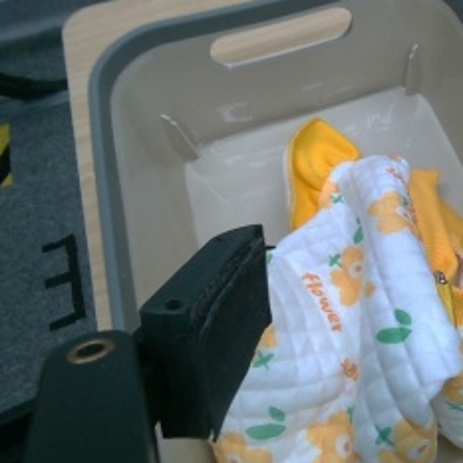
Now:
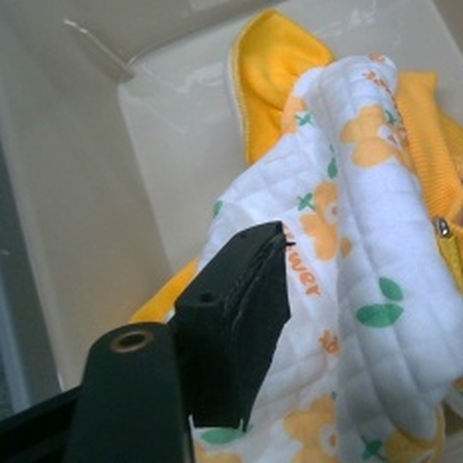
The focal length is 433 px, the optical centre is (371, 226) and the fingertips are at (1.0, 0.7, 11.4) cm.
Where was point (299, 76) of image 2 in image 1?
[334, 167]
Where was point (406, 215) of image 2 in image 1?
[415, 268]
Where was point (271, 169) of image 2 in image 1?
[310, 234]
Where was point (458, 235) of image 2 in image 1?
[451, 288]
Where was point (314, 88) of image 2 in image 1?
[347, 176]
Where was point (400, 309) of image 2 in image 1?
[409, 330]
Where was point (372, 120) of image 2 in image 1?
[392, 201]
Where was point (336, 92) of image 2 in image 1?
[365, 180]
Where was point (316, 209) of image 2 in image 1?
[343, 267]
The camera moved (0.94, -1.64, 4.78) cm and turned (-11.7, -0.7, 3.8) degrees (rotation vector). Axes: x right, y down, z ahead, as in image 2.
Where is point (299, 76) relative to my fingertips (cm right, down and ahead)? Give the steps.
In image 1: (334, 167)
Lens distortion: small
Without the rotation = (334, 167) rotated by (11.7, 0.7, -3.8) degrees = (331, 76)
Shift in x = 331 - 299 = 32 px
Pixels from centre = 331 - 371 = -40 px
Depth = (focal length × move right - pixels from centre × move ahead) / shift = (433 × 0.94 - (-40) × 4.78) / 32 = (407.02 - (-191.2)) / 32 = 598.22 / 32 = 18.7 cm
Right of the camera = (x - centre x) × depth / focal length = (299 - 371) × 18.7 / 433 = -3.1 cm
Down from the camera = (y - centre y) × depth / focal length = (76 - 226) × 18.7 / 433 = -6.5 cm
Offset = (right, down, depth) - fingertips = (-3.1, -6.5, 18.7) - (1.0, 0.7, 11.4) = (-4.1, -7.2, 7.3) cm
Between the fingers? no
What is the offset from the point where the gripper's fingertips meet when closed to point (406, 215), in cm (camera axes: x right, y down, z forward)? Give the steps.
In image 1: (415, 268)
Lens distortion: small
Without the rotation = (415, 268) rotated by (11.7, 0.7, -3.8) degrees = (420, 176)
Shift in y = 176 - 215 = -39 px
Pixels from centre = 176 - 226 = -50 px
Depth = (focal length × move down - pixels from centre × move ahead) / shift = (433 × (-1.64) - (-50) × 4.78) / (-39) = (-710.12 - (-239)) / (-39) = -471.12 / (-39) = 12.1 cm
Right of the camera = (x - centre x) × depth / focal length = (406 - 371) × 12.1 / 433 = 1.0 cm
Down from the camera = (y - centre y) × depth / focal length = (215 - 226) × 12.1 / 433 = -0.3 cm
Offset = (right, down, depth) - fingertips = (1.0, -0.3, 12.1) - (1.0, 0.7, 11.4) = (0.0, -1.0, 0.7) cm
Between the fingers? maybe
